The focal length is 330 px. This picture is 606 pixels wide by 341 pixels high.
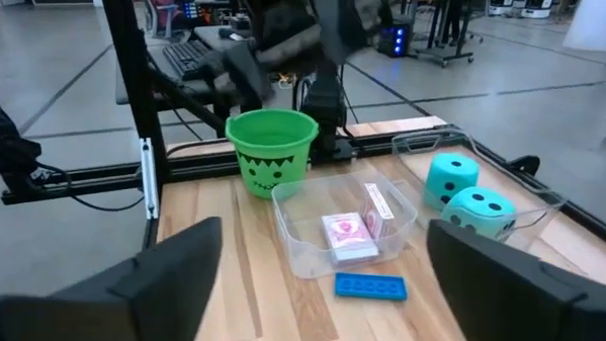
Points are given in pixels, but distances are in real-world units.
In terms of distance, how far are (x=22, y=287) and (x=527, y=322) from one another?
78.22 inches

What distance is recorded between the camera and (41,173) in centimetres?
63.3

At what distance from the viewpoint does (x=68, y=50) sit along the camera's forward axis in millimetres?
4829

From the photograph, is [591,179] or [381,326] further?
[591,179]

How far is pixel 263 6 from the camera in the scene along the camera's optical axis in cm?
30.4

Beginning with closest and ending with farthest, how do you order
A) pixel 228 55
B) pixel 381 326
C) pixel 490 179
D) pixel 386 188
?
pixel 228 55, pixel 381 326, pixel 386 188, pixel 490 179

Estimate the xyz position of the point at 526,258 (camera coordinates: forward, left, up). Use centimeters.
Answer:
(7.7, -5.2, -2.0)

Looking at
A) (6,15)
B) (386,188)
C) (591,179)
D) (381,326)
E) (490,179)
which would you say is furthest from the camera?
(6,15)

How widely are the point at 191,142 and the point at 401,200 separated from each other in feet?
1.739

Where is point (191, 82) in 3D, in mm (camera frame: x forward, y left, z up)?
(1033, 353, 279)

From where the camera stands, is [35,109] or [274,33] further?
[35,109]

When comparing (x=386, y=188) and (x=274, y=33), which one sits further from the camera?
(x=386, y=188)

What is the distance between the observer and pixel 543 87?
4.129 metres

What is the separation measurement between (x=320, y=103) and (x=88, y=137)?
2.614m

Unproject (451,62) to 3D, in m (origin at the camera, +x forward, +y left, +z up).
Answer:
(5.008, -2.240, 1.632)

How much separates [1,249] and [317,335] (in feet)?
6.628

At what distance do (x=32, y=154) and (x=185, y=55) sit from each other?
725mm

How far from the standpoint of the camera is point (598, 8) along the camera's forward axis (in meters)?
4.962

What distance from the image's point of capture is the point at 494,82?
4243 millimetres

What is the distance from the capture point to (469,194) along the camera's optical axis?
0.523m

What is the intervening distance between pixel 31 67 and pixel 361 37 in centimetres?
536.5

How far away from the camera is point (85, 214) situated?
1.898 meters

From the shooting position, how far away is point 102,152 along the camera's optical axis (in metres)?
2.404
